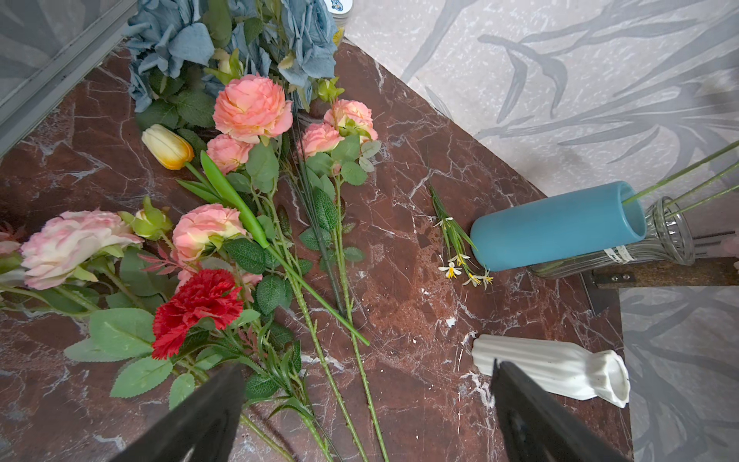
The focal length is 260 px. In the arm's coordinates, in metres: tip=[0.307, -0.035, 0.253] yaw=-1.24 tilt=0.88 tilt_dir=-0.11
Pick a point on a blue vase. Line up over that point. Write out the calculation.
Blue vase: pixel (555, 226)
Going straight down, the gripper lands at: (275, 337)
Gap right in the image ≈ 0.339 m
Gap up in the image ≈ 0.130 m
Image right, in the arm's axes = (cos(yaw), sin(yaw)) = (cos(-1.24), sin(-1.24)) = (0.325, -0.946)
Image up, in the arm's axes = (-sin(yaw), cos(yaw)) = (0.946, 0.325)
Move = gap right × image right + gap up × image up = 0.339 × (0.325, -0.946) + 0.130 × (0.946, 0.325) = (0.233, -0.278) m
Goal = tip + move = (0.307, -0.035) + (0.233, -0.278) = (0.540, -0.313) m
Length of the move = √(0.233² + (-0.278)²) = 0.363 m
Lined up to begin with (within 0.02 m)? 0.363 ≥ 0.02, so no
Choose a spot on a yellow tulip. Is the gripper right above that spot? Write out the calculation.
Yellow tulip: pixel (168, 145)
Going straight down, the gripper lands at: (275, 337)
Gap right in the image ≈ -0.124 m
Gap up in the image ≈ 0.176 m
Image right, in the arm's axes = (cos(yaw), sin(yaw)) = (cos(-1.24), sin(-1.24)) = (0.325, -0.946)
Image up, in the arm's axes = (-sin(yaw), cos(yaw)) = (0.946, 0.325)
Move = gap right × image right + gap up × image up = -0.124 × (0.325, -0.946) + 0.176 × (0.946, 0.325) = (0.126, 0.175) m
Goal = tip + move = (0.307, -0.035) + (0.126, 0.175) = (0.433, 0.140) m
Length of the move = √(0.126² + 0.175²) = 0.216 m
Lined up (within 0.02 m)? 0.216 ≥ 0.02, so no
